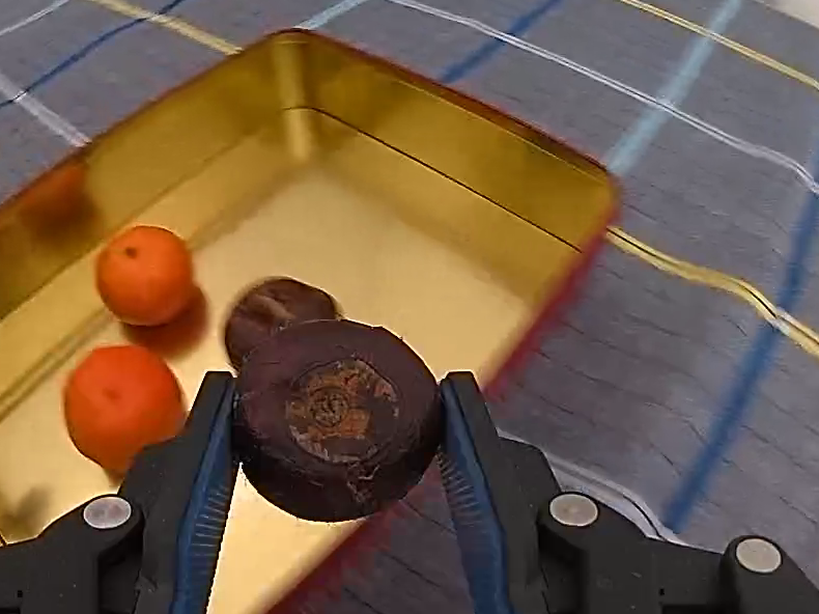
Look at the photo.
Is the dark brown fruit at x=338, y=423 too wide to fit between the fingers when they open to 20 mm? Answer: Yes.
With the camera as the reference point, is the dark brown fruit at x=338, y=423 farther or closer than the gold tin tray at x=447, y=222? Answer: Closer.
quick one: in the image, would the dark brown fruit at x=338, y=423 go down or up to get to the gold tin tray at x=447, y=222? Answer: Up.
